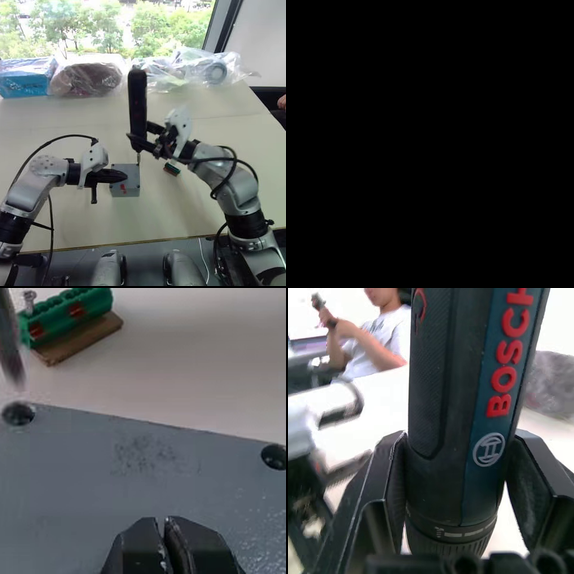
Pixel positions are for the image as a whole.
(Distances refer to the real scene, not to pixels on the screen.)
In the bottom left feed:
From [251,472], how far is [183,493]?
17 millimetres

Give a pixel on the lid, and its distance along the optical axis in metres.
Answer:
(54, 528), 0.103 metres

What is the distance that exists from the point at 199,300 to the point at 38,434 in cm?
15.2

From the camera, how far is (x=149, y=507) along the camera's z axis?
0.355ft

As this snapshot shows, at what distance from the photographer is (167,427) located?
124 millimetres

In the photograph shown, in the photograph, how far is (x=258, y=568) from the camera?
3.89 inches

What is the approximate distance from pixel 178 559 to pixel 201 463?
0.03 m

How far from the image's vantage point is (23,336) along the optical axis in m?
0.22

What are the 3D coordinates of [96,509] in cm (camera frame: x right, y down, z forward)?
(-1.0, 1.7, 10.7)

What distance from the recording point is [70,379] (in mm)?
211

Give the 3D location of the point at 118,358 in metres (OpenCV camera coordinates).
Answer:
(-0.011, -0.030, 0.220)

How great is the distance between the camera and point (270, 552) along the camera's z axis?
0.10 metres

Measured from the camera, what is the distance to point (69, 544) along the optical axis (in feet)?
0.33

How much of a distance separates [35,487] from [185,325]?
0.481 ft

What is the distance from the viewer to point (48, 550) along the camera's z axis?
0.10m
